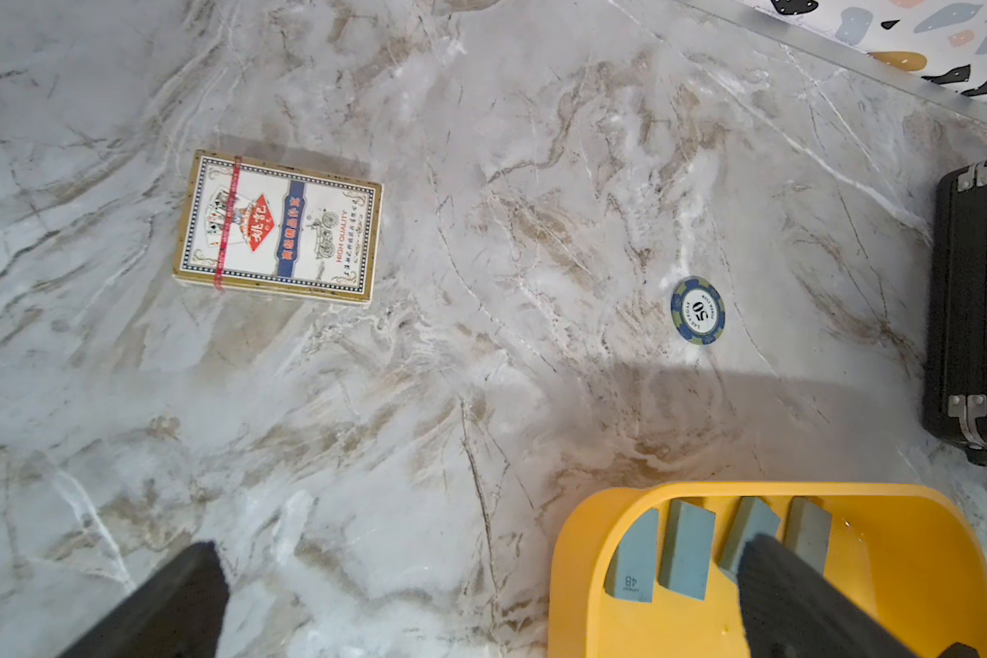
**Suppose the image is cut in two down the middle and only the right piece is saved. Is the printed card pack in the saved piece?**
No.

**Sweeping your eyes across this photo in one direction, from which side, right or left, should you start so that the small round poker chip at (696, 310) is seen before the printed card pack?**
Right.

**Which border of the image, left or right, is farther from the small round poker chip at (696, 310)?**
Left.

